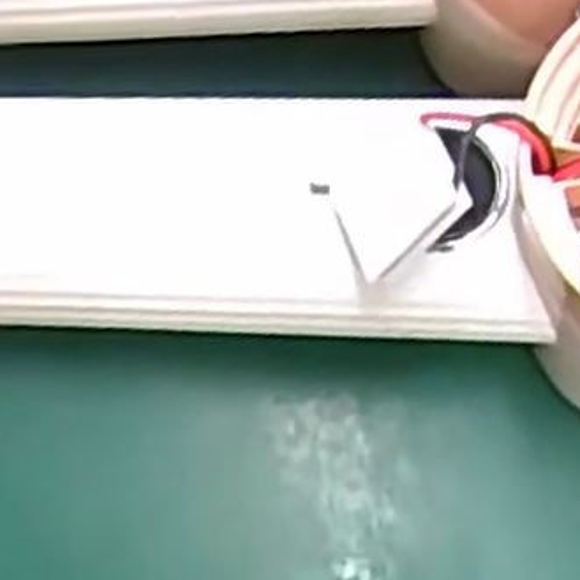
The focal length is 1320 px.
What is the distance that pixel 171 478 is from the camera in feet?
0.790

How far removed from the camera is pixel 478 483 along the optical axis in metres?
0.239

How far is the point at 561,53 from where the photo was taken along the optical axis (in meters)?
0.204

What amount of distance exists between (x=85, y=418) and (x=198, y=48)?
0.244 ft

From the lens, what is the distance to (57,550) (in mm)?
239

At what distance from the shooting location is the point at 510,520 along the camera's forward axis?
23.7 cm

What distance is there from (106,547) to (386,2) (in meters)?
0.111

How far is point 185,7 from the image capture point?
0.244 metres

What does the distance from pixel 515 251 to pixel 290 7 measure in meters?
0.067

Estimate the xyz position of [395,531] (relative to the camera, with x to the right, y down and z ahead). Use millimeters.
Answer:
(19, 44, 239)

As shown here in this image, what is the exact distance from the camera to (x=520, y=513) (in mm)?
237

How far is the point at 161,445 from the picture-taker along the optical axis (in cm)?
24.2

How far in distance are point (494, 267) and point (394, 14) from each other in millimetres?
59

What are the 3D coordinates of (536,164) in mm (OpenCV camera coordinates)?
(37, -19, 199)

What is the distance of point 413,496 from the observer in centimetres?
24.0

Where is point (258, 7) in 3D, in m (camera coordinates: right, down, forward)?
(-0.006, -0.051, 0.244)
